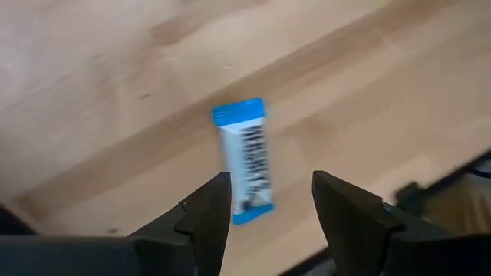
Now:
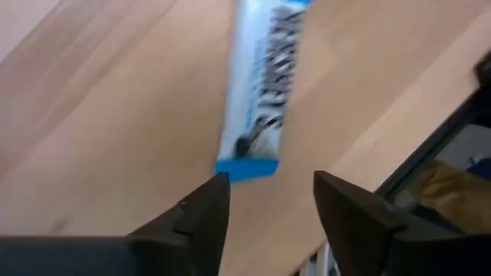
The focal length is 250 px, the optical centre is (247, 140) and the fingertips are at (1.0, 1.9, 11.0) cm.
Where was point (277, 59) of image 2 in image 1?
[253, 154]
